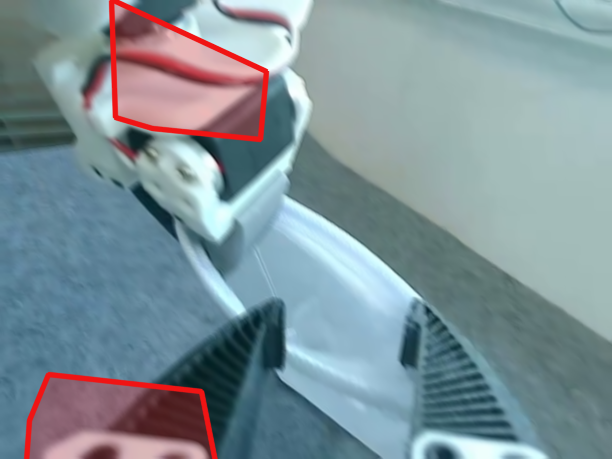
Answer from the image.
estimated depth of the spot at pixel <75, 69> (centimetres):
9.8
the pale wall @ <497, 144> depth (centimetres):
46.1
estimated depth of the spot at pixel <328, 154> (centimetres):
66.9
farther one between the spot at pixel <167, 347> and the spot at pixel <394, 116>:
spot at pixel <394, 116>
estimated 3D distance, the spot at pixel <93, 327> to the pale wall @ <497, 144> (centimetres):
42.0
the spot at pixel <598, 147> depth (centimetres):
39.1
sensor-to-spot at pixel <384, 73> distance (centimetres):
54.8
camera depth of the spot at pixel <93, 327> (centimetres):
33.1
